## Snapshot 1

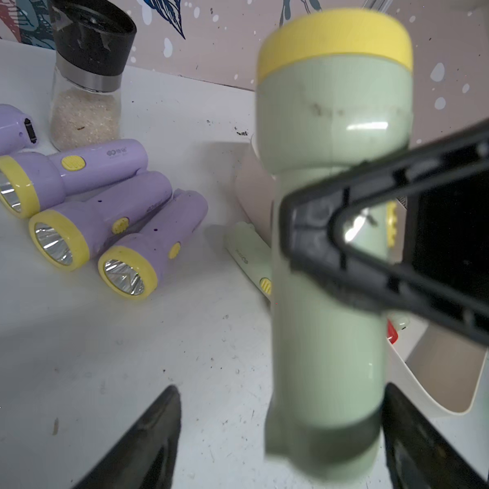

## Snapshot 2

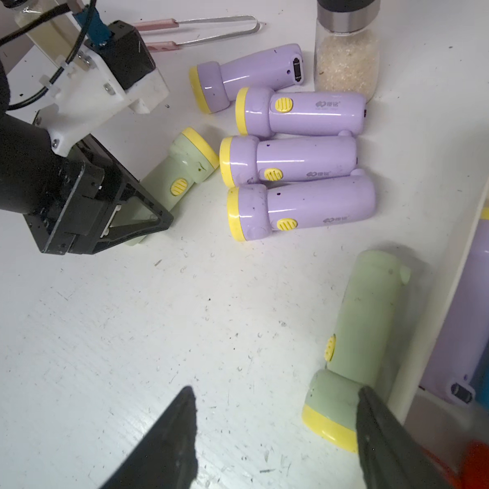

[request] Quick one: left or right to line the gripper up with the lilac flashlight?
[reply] Right
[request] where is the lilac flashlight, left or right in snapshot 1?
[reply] Left
